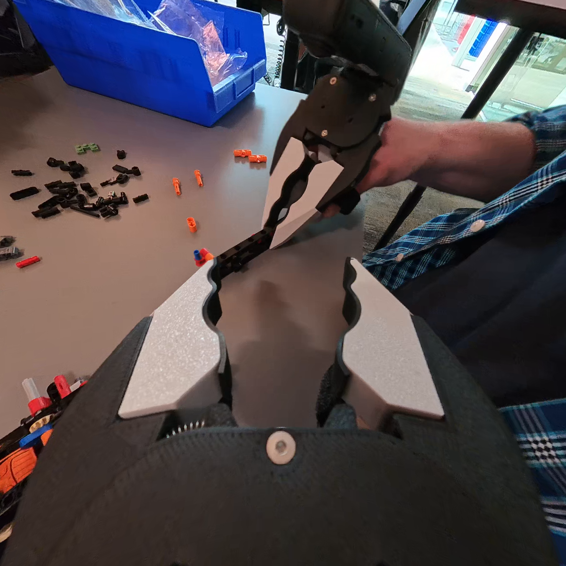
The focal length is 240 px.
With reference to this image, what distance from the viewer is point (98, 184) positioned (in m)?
0.278

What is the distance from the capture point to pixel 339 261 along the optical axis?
0.258 m

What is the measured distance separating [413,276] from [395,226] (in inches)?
21.81

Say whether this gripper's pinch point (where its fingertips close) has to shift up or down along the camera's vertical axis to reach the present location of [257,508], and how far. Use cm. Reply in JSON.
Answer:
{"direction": "down", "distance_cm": 5.5}

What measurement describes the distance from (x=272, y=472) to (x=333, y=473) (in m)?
0.012

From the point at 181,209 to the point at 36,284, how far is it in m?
0.145

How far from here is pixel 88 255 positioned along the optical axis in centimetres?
22.4

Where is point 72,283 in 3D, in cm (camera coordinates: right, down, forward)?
(-18.4, 0.1, 20.7)

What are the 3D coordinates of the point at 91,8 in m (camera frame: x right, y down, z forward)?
(-0.253, -0.361, 0.313)

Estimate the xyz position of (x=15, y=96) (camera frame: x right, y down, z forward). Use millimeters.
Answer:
(-405, -282, 359)

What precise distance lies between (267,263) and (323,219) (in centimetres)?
10.0

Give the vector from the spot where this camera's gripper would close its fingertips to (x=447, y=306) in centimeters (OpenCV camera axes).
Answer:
(12.2, 3.3, 2.4)

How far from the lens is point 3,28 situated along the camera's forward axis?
363mm

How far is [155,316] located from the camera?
0.089m

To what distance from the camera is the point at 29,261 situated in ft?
0.685

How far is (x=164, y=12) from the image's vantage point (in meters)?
0.403

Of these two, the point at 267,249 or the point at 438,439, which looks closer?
the point at 438,439

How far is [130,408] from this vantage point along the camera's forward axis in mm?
60

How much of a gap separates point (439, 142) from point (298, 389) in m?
0.272

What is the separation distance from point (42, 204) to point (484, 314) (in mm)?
402

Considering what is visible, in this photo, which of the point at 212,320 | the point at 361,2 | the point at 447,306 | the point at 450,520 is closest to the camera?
the point at 450,520

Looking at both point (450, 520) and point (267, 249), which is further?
point (267, 249)

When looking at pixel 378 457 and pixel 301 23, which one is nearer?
pixel 378 457

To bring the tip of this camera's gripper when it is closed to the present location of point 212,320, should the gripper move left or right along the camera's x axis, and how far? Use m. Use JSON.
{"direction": "left", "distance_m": 0.030}

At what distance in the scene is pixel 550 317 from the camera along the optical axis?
13.0 cm

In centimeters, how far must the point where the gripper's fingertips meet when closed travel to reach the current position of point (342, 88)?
16.1

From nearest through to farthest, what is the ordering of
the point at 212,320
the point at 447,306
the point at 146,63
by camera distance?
1. the point at 212,320
2. the point at 447,306
3. the point at 146,63
